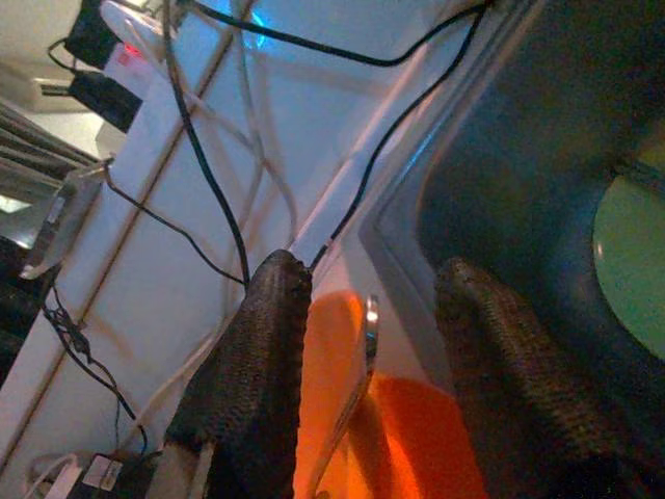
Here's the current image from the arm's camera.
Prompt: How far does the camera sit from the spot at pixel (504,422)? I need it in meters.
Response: 0.066 meters

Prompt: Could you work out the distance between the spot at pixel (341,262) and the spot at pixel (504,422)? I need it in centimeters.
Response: 34.9 centimeters

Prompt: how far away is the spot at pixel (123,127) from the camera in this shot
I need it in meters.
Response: 0.461 meters

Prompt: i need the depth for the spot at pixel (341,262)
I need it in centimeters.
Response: 41.4 centimeters

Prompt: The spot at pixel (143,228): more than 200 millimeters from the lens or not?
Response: yes

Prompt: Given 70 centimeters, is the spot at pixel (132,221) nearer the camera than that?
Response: yes

